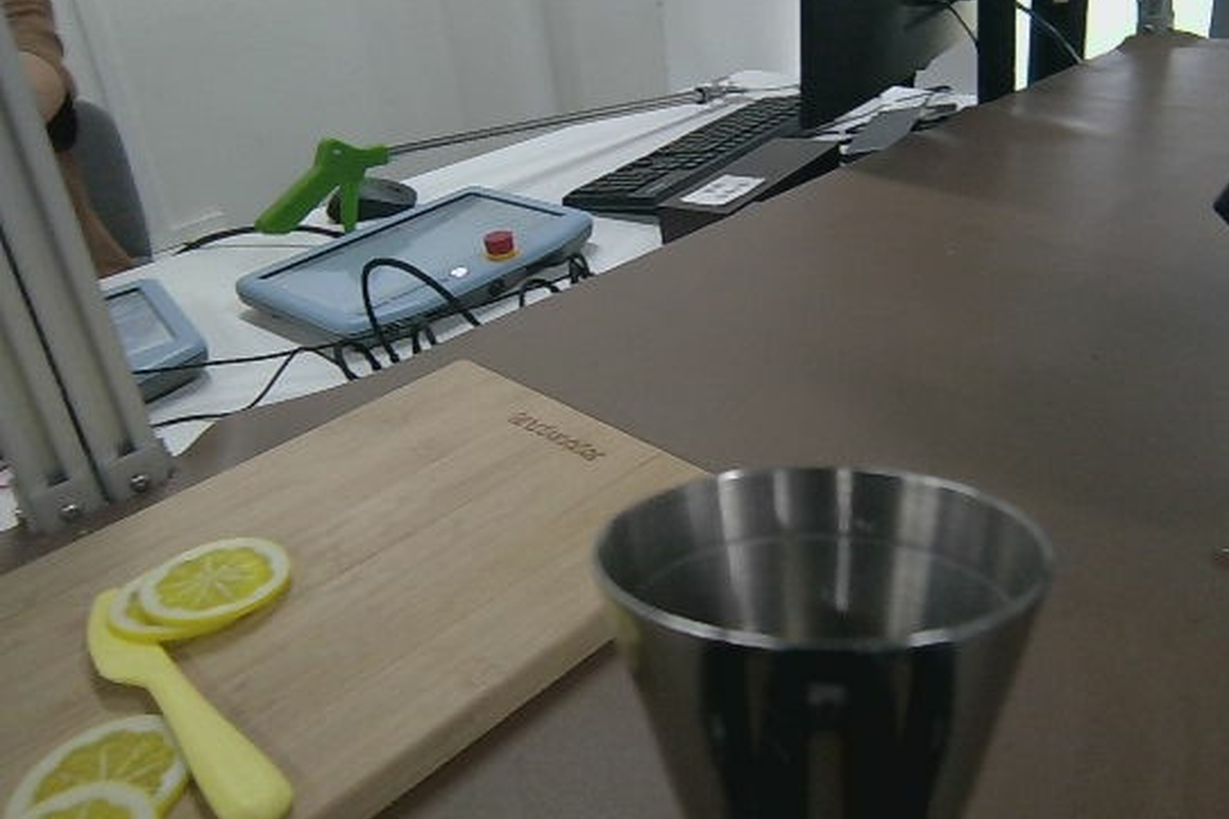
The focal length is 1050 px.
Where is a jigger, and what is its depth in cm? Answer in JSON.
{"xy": [833, 681], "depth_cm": 15.9}
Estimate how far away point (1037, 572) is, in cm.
20.4
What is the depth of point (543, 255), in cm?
102.2
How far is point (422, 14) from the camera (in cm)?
270.2
